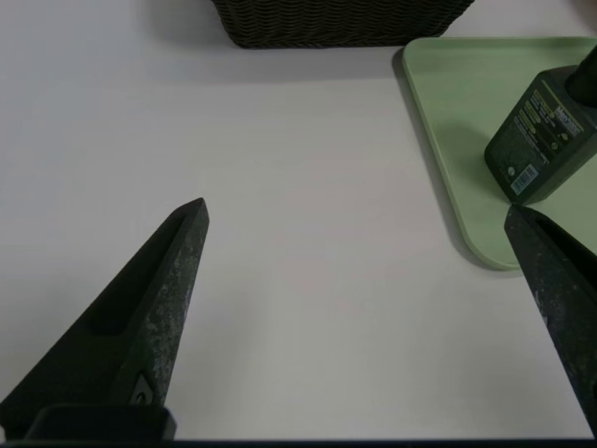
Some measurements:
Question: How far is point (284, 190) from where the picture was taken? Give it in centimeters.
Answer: around 33.4 cm

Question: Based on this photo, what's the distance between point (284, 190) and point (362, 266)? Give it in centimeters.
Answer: around 9.0 cm

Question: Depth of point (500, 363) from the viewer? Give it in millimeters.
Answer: around 273 mm

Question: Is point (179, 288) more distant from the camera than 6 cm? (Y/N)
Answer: Y

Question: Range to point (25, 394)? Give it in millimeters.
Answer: around 65 mm

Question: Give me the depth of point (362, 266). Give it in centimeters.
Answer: around 30.4 cm

